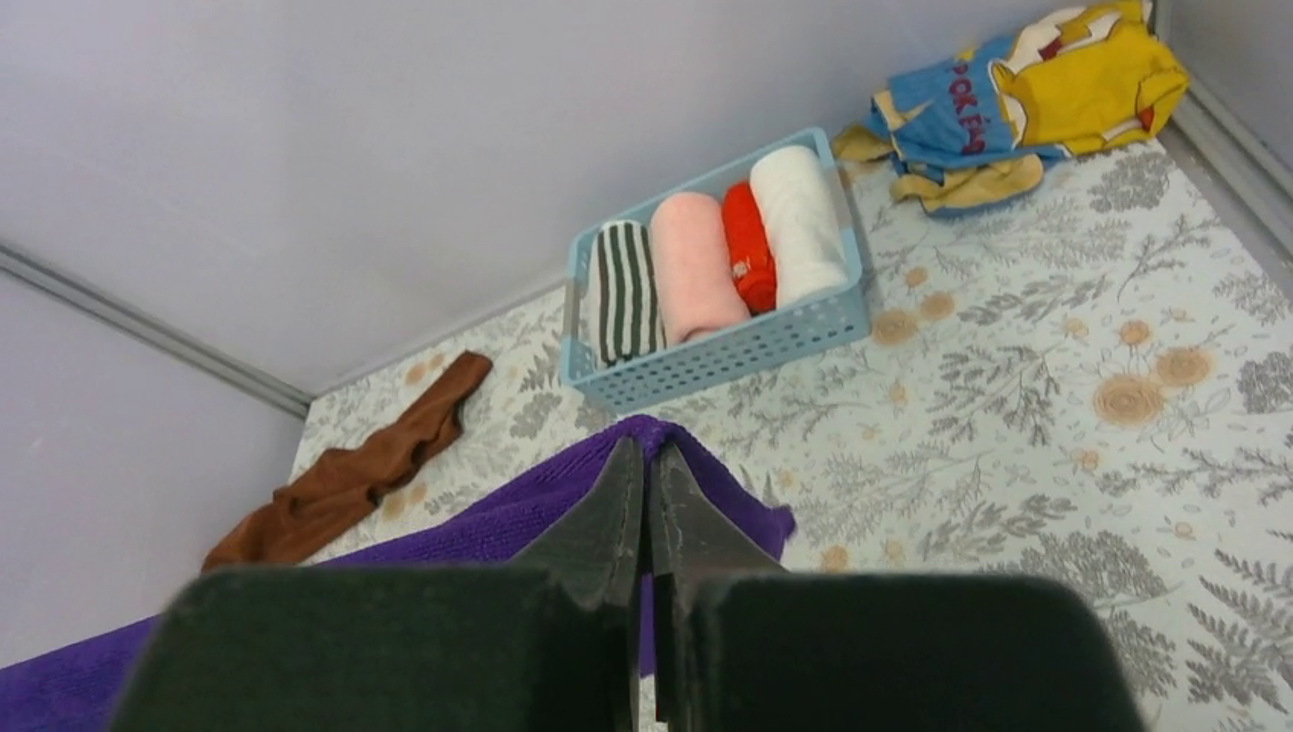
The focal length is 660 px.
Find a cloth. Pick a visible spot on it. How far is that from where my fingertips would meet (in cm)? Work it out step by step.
Where the fingertips would meet: pixel (648, 451), depth: about 14.9 cm
Cloth: pixel (787, 182), depth: about 61.6 cm
Forward = object depth - fingertip depth = 61.6 - 14.9 = 46.7 cm
Right of the fingertips: about 12.7 cm
Down from the fingertips: about -19.7 cm
Total distance = sqrt(forward^2 + right^2 + down^2) = sqrt(46.7^2 + 12.7^2 + (-19.7)^2) = 52.3 cm
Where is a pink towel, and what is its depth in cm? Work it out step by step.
Pixel: (702, 305)
Edge pixels: (656, 274), (727, 255)
Span in pixels = sqrt((727 - 656)^2 + (274 - 255)^2) = 73 px
Physical span: about 7.0 cm
Depth = focal length * physical span / span in pixels = 660 * 7.0 / 73 = 63.3 cm
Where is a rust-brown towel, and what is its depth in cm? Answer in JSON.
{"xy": [320, 504], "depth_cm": 84.3}
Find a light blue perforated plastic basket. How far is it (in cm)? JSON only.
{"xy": [819, 324], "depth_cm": 56.7}
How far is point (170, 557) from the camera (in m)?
0.843
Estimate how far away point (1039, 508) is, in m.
0.454
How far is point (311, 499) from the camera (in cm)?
86.2
